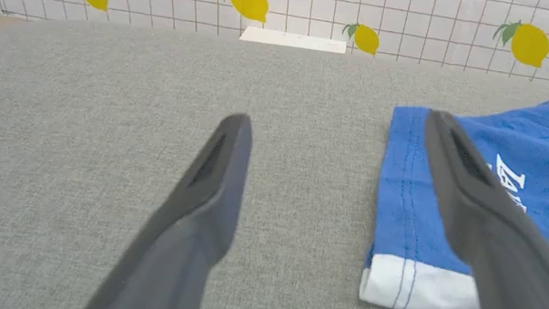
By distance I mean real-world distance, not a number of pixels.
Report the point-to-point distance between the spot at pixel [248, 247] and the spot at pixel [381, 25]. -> ~746 mm
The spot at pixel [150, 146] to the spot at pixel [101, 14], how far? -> ~817 mm
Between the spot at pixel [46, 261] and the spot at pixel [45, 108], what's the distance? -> ~132 mm
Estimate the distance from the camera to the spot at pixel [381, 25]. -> ~867 mm
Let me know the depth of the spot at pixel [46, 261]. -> ~221 mm
